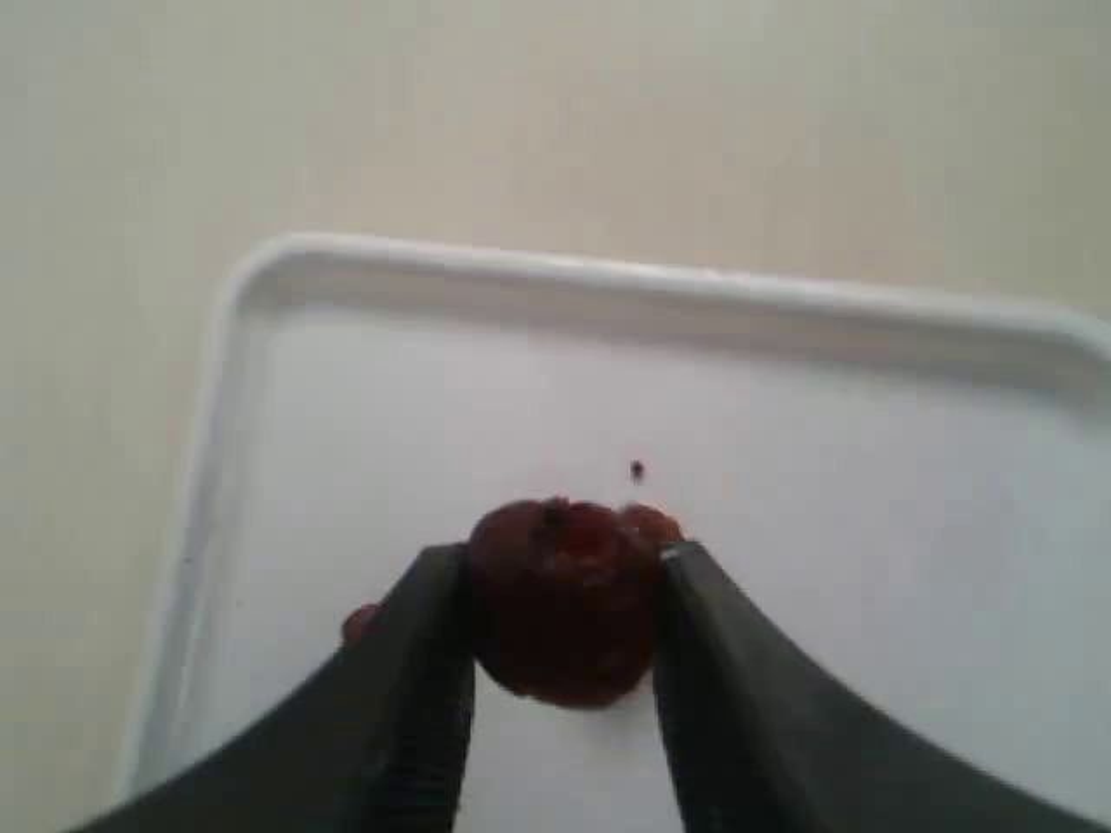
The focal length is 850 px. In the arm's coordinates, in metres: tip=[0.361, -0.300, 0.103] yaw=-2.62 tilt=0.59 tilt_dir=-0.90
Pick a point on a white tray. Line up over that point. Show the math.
White tray: pixel (889, 460)
Spot straight below the gripper: (564, 605)
Error right in the image: about 0.079 m
Error up in the image: about 0.035 m
Image right, in the arm's axes = (cos(yaw), sin(yaw)) = (cos(-2.62), sin(-2.62)) = (-0.867, -0.498)
Image up, in the arm's axes = (-sin(yaw), cos(yaw)) = (0.498, -0.867)
Move = error right * image right + error up * image up = 0.079 * (-0.867, -0.498) + 0.035 * (0.498, -0.867) = (-0.051, -0.070) m
Goal = tip + move = (0.361, -0.300) + (-0.051, -0.070) = (0.310, -0.370) m
Distance to move = sqrt((-0.051)^2 + (-0.070)^2) = 0.087 m
Already lined up (within 0.02 m)? 0.087 >= 0.02, so no
